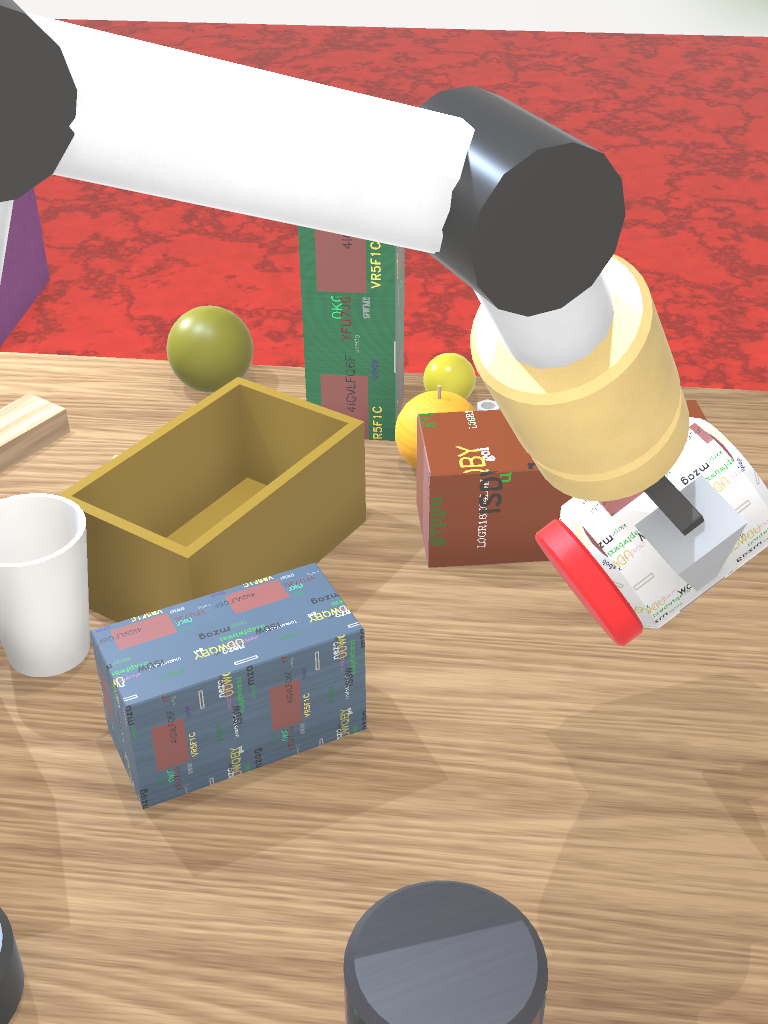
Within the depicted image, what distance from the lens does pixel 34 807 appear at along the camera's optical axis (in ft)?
2.156

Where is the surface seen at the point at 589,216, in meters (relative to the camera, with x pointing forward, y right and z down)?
(0.395, 0.064, -0.092)

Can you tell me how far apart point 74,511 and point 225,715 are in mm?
159

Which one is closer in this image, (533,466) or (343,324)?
(533,466)

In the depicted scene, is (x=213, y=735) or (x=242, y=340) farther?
(x=242, y=340)

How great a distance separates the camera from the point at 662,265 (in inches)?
125.07

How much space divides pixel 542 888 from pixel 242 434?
0.391m

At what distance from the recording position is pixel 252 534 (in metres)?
0.745

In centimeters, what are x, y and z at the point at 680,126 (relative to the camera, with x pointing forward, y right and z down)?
(399.8, 93.4, -121.5)

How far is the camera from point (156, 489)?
0.813 meters

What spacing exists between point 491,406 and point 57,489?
327 millimetres

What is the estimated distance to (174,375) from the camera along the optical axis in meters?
1.019

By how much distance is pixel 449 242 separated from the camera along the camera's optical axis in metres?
0.394

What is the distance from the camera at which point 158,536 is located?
2.344 feet

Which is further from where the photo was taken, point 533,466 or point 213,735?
point 533,466

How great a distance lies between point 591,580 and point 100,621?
33.0cm

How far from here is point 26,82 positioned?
0.345 meters

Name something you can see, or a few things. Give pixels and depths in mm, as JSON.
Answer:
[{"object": "box", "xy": [231, 682], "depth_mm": 635}, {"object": "ball", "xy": [450, 374], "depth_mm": 952}]
